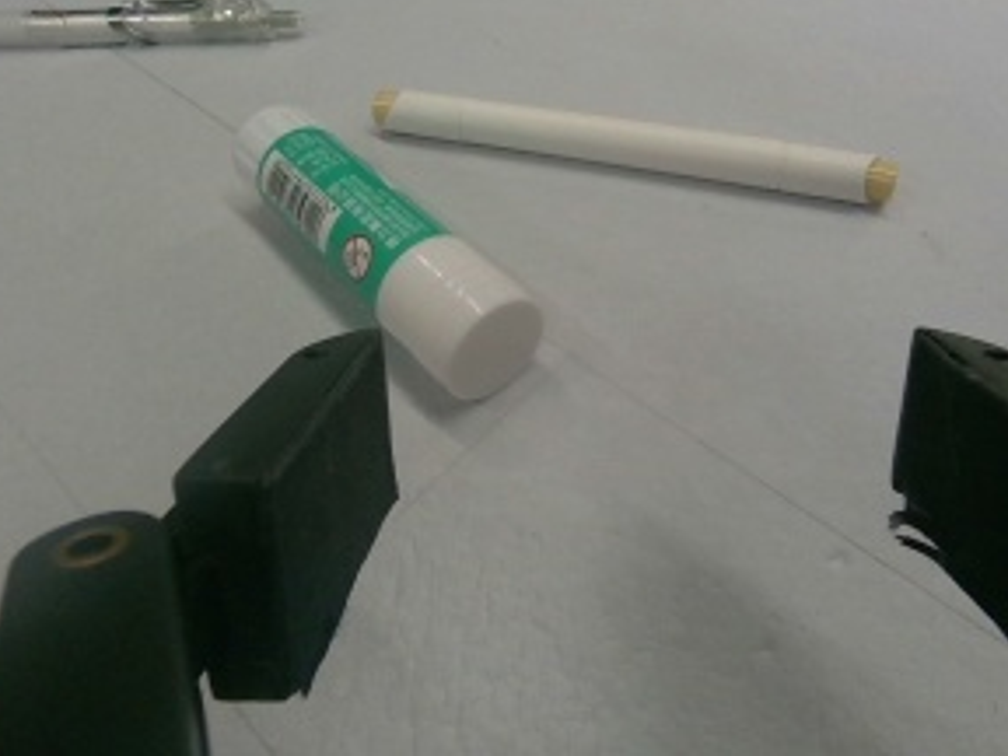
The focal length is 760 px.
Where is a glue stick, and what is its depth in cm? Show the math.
Position in the image: (449, 306)
Endpoints: (350, 282), (420, 208)
Apparent size = sqrt((420 - 350)**2 + (282 - 208)**2) = 102 px
True size ~ 2.2 cm
Distance = focal length * true size / apparent size = 760 * 2.2 / 102 = 16.4 cm
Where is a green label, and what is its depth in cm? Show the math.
Position in the image: (351, 215)
Endpoints: (309, 238), (373, 173)
Apparent size = sqrt((373 - 309)**2 + (238 - 173)**2) = 91 px
True size ~ 2.1 cm
Distance = focal length * true size / apparent size = 760 * 2.1 / 91 = 17.5 cm
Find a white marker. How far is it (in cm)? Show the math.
Position in the image: (810, 169)
Endpoints: (376, 104), (895, 183)
Apparent size = sqrt((895 - 376)**2 + (183 - 104)**2) = 525 px
True size ~ 14.4 cm
Distance = focal length * true size / apparent size = 760 * 14.4 / 525 = 20.8 cm
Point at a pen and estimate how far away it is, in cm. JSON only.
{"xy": [218, 15], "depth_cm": 26.1}
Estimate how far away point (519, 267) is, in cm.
19.0
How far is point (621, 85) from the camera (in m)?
0.241
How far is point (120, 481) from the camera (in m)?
0.155
